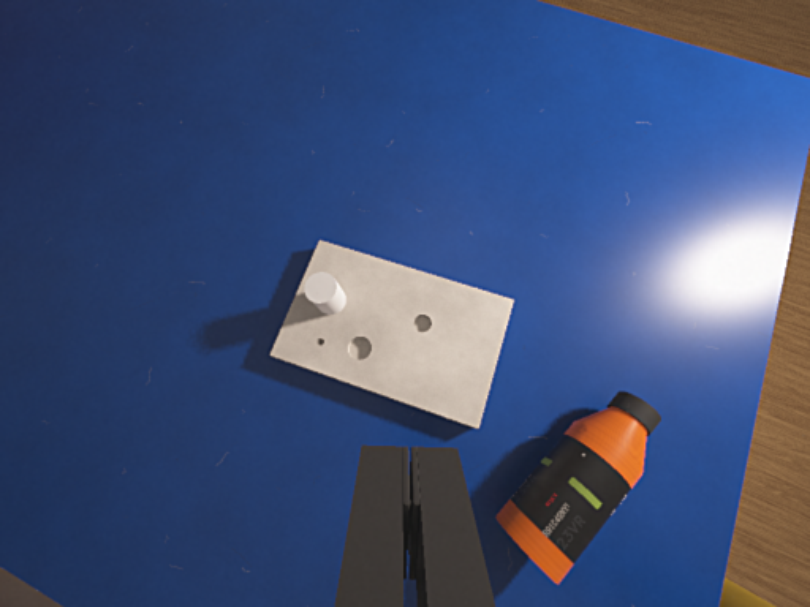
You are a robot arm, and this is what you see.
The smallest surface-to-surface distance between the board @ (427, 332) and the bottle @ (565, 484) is 45 mm.
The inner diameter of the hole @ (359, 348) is 19 mm.
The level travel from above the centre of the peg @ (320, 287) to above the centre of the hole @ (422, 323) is 76 mm.
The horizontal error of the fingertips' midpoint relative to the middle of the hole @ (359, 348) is 75 mm.
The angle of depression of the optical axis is 75°.
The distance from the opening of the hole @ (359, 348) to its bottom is 6 mm.
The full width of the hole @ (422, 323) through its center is 15 mm.
